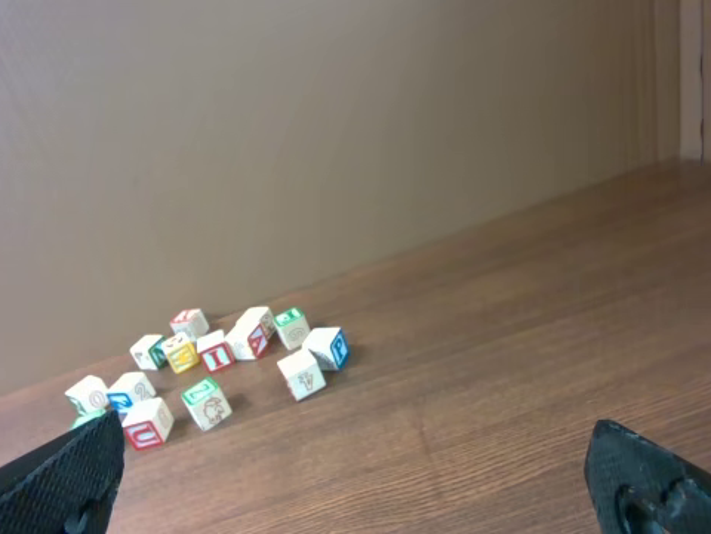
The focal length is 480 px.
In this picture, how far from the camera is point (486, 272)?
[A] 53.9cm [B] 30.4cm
[A]
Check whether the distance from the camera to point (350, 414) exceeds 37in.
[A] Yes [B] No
[B]
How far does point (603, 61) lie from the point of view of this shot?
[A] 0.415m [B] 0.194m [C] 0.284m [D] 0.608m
[D]
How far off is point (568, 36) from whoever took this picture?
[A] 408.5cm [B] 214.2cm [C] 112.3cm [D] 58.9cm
[D]
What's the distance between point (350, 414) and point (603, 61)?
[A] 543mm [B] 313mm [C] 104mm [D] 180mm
[A]
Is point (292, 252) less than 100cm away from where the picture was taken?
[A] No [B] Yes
[B]
